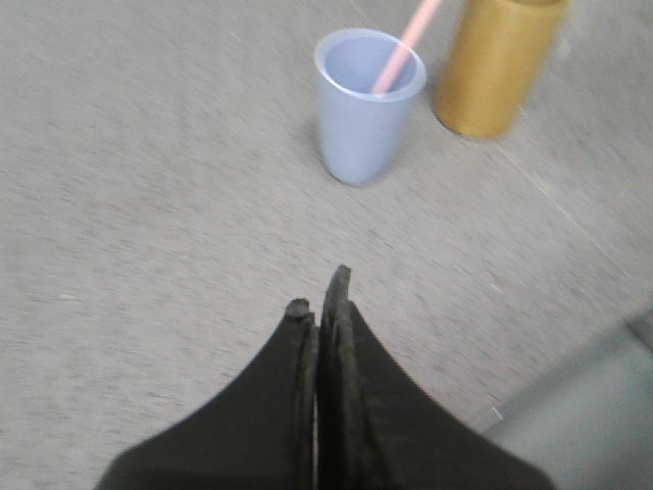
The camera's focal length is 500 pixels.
Compute the norm of the vector from the surface at (82,433) to the surface at (488,120). (Unit: inches) Answer in JSON.
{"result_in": 16}
From where this photo was taken, how far away is the surface at (94,329)? (Unit: inches) Answer in JSON.
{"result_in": 13}
Say how far the surface at (94,329) is from the surface at (409,282). (Unit: inches) Answer in JSON.
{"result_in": 9}
